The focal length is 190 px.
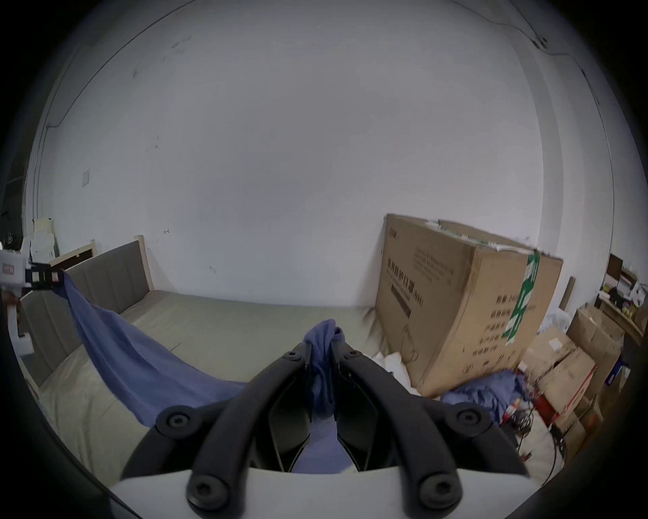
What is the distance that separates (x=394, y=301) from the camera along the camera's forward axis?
2.424 feet

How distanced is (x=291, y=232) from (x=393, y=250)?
1.576 ft

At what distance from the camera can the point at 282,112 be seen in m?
0.73

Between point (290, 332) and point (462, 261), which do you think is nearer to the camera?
point (462, 261)

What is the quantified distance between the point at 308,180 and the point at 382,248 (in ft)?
1.59

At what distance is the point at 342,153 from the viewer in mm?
793

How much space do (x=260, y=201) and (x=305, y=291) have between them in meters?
0.52

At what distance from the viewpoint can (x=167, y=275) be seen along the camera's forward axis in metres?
1.01

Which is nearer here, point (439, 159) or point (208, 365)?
point (208, 365)

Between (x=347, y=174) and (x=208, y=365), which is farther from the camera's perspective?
(x=347, y=174)

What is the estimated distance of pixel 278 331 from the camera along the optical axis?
2.564 ft

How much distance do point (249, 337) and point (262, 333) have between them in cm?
5.9

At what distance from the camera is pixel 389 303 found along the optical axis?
788 millimetres

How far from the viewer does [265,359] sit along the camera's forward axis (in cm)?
61.9

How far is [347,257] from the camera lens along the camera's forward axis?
94.3 cm

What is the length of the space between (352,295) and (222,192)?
87.0 cm

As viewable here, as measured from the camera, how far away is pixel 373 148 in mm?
779

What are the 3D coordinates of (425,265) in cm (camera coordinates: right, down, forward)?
(29.3, 1.5, 50.7)

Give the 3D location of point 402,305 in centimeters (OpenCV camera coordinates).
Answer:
(28.4, 16.4, 64.7)

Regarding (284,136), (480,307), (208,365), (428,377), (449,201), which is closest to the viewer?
(480,307)

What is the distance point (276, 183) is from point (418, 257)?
0.69m

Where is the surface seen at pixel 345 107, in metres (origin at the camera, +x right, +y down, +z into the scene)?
(0.101, -0.716, 0.716)

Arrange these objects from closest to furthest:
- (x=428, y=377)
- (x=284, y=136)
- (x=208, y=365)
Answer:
(x=428, y=377) → (x=208, y=365) → (x=284, y=136)
